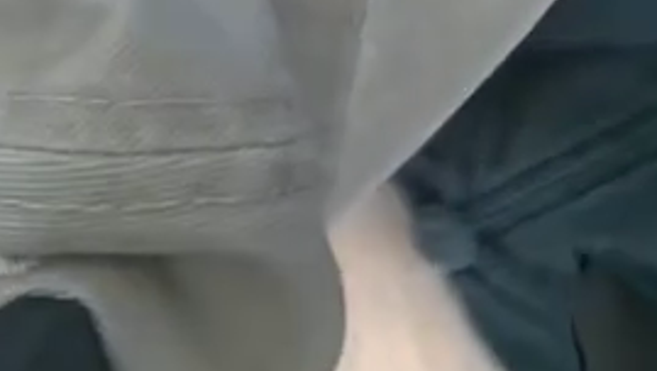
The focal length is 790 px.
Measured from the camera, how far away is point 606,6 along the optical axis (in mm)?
168

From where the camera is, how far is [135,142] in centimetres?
9.1

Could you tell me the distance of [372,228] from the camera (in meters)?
0.20

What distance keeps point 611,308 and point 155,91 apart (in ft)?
0.20

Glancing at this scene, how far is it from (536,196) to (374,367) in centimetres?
6.3

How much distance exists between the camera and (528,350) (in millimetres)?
185

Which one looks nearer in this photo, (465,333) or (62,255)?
(62,255)

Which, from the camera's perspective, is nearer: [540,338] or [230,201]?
[230,201]

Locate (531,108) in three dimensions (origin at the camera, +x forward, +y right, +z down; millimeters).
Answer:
(177, 44, -17)

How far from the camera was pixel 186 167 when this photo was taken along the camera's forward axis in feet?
0.30

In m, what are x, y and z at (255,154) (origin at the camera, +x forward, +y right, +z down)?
(0.095, -0.009, -0.004)

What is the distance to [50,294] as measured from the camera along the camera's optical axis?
0.09 meters

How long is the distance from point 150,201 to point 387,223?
0.382 feet

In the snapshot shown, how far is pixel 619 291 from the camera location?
0.314ft

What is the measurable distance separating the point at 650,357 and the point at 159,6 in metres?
0.07

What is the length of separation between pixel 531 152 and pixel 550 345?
1.71 inches

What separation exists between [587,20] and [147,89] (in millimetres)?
113

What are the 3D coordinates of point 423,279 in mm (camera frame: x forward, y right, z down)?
(204, 23, 23)

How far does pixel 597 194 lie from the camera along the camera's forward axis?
0.568 feet

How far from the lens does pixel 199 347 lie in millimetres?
103

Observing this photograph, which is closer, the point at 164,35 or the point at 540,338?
the point at 164,35
